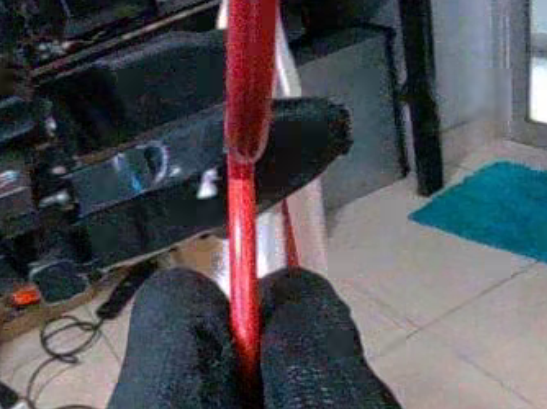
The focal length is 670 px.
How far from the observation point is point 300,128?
143 mm

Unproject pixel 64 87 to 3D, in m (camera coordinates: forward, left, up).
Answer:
(0.171, 0.055, 0.031)

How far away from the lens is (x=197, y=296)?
0.086 meters

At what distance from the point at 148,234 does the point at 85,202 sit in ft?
0.053

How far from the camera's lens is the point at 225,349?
0.077 meters

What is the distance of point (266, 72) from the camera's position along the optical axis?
0.261 feet

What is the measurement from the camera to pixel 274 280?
3.76 inches

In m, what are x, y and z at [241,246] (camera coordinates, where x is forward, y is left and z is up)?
(0.090, 0.004, -0.006)

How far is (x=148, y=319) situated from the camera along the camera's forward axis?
0.083 m

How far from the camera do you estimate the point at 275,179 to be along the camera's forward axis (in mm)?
146

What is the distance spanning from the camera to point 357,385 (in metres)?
0.070

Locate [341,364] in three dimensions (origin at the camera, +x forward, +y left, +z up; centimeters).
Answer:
(7.2, -0.7, -1.7)

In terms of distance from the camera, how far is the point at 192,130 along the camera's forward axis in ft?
0.464
